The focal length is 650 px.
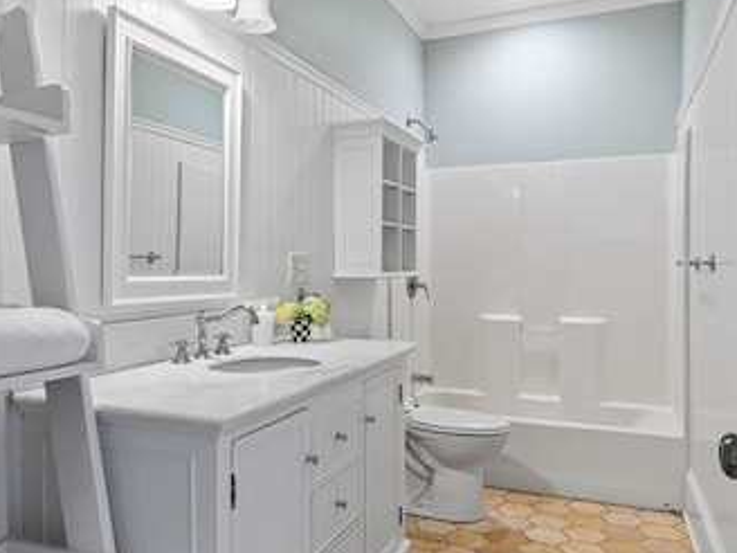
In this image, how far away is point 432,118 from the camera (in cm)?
433

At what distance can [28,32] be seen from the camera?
47.0 inches

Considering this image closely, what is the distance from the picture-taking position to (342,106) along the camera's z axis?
9.99 feet

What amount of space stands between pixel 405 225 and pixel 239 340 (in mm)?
1425

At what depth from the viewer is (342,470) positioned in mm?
1799

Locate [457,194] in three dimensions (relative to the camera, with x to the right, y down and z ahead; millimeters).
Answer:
(541, -518, 4146)

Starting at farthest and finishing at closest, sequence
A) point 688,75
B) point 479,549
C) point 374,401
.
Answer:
1. point 688,75
2. point 479,549
3. point 374,401

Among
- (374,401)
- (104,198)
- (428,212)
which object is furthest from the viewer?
(428,212)

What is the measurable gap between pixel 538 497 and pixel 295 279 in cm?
183

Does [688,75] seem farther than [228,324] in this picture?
Yes

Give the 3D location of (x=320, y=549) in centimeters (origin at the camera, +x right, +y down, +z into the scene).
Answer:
(-13, 70, 168)

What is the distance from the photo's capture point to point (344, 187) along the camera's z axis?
9.71 feet

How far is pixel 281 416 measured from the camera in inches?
57.2

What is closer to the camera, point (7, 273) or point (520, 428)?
point (7, 273)

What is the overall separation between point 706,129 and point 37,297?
8.13 feet

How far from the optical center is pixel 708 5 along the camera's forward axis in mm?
2659

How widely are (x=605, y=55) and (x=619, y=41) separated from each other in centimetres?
10

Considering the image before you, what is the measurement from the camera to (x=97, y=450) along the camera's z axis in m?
1.20

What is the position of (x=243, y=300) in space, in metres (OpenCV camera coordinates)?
(-0.44, 0.08, 2.25)

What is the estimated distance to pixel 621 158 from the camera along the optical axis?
3847 mm

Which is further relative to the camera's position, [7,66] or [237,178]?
[237,178]

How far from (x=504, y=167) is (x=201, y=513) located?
323cm

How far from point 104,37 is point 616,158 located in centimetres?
309
